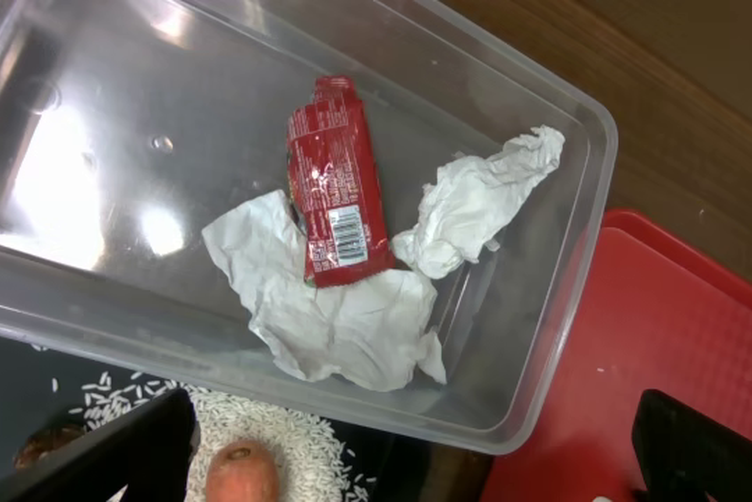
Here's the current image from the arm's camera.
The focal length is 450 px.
(1) Figure out the distance from the fingertips to the napkin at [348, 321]. Use inches.
Solution: 6.8 inches
(2) For alignment with the red wrapper, what lateral step should the arm take? Use inches.
Solution: 1.7 inches to the left
(3) Along the gripper's pointing direction, would the red wrapper lie beyond a 16 inches advance?
Solution: no
